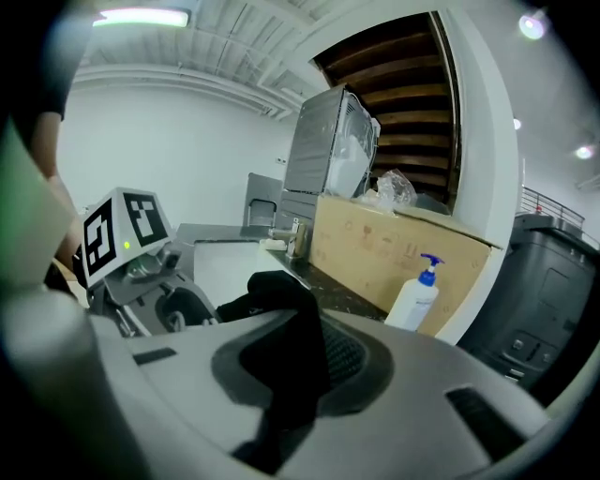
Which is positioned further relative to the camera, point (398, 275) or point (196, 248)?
point (196, 248)

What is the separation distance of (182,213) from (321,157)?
7.100 ft

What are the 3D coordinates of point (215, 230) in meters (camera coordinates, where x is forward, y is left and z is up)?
(0.706, 0.491, 0.040)

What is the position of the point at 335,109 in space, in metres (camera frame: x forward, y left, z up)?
(0.749, -0.210, 0.868)

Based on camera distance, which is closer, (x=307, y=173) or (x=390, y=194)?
(x=390, y=194)

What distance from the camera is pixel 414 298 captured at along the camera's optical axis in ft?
0.666

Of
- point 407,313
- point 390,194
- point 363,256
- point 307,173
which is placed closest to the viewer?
point 407,313

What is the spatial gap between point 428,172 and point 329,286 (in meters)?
2.136

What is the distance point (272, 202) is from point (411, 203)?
2.386 metres

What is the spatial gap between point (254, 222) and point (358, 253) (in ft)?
7.521

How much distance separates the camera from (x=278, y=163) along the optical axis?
8.273 feet

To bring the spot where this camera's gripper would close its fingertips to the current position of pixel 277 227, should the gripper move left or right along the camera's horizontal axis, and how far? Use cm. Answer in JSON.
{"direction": "left", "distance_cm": 22.6}

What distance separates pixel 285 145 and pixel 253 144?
2.151 feet

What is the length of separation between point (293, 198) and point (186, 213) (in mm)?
1865

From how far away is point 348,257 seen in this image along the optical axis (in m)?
0.426

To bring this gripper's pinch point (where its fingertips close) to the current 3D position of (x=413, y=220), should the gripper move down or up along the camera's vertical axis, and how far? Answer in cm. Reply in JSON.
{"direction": "up", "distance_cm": 9.0}

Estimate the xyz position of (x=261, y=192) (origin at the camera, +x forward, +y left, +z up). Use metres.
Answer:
(2.354, 0.751, 0.785)

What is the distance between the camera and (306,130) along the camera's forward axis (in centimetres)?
96.7

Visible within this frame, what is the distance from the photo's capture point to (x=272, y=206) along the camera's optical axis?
2.563 meters

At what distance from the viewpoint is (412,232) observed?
271mm

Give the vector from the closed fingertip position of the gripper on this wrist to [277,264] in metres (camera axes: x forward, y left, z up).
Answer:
(0.440, 0.096, -0.056)

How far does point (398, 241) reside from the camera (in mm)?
297

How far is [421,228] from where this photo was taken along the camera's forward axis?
0.833 feet

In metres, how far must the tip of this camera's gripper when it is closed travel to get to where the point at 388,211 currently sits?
0.321

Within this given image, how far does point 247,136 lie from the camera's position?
201.9 cm

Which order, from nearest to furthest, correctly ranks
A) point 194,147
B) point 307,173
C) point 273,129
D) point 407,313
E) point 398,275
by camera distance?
point 407,313, point 398,275, point 307,173, point 194,147, point 273,129

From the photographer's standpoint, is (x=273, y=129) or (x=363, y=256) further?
(x=273, y=129)
